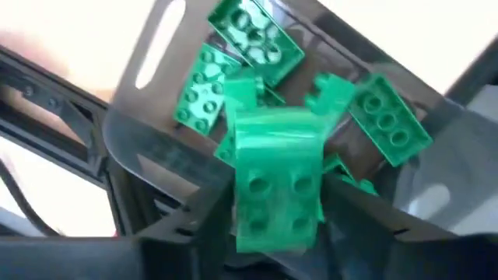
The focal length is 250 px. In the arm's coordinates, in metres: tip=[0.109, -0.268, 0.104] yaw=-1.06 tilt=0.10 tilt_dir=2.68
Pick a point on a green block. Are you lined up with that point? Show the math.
Green block: pixel (278, 187)
Going straight down, the gripper lands at: (274, 186)
Gap right in the image ≈ 0.001 m
Gap up in the image ≈ 0.008 m
Image right, in the arm's axes = (cos(yaw), sin(yaw)) = (cos(-1.06), sin(-1.06)) = (0.489, -0.872)
Image up, in the arm's axes = (-sin(yaw), cos(yaw)) = (0.872, 0.489)
Move = gap right × image right + gap up × image up = 0.001 × (0.489, -0.872) + 0.008 × (0.872, 0.489) = (0.007, 0.003) m
Target = tip + move = (0.109, -0.268) + (0.007, 0.003) = (0.116, -0.265) m
Length of the move = √(0.007² + 0.003²) = 0.008 m
Lined up (within 0.02 m)? 0.008 < 0.02, so yes
